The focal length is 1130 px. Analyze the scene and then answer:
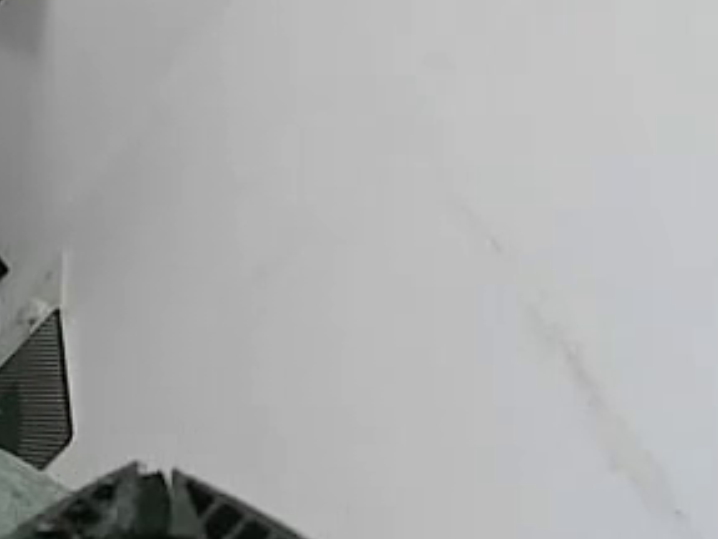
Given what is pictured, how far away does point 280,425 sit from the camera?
109.2cm

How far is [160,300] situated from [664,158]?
740 mm

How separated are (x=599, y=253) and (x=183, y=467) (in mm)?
541

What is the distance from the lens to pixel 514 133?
1.014 m

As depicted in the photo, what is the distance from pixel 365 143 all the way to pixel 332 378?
27.7 cm

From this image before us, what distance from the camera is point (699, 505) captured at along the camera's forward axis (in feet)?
2.325

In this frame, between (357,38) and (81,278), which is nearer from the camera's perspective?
(357,38)

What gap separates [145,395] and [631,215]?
689mm

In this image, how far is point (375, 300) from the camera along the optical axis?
3.493ft

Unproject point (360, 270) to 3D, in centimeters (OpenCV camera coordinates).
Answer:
(0.1, 0.1, 110.5)

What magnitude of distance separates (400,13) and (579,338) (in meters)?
0.552

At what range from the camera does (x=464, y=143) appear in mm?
1065

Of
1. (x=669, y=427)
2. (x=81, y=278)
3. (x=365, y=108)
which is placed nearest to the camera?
(x=669, y=427)

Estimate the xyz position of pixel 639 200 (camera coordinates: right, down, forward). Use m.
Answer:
(0.205, -0.050, 0.862)

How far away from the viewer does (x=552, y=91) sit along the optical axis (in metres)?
1.001

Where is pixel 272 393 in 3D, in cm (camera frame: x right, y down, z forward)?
(-8.6, 12.4, 113.2)

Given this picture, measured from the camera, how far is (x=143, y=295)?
1463 mm

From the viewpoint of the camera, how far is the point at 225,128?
1.497 m

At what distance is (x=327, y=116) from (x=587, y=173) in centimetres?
44.4

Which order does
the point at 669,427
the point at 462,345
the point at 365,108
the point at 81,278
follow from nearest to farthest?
the point at 669,427 < the point at 462,345 < the point at 365,108 < the point at 81,278

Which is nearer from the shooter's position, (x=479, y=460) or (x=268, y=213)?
(x=479, y=460)

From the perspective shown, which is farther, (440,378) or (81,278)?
(81,278)

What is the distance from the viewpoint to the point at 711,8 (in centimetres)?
89.9
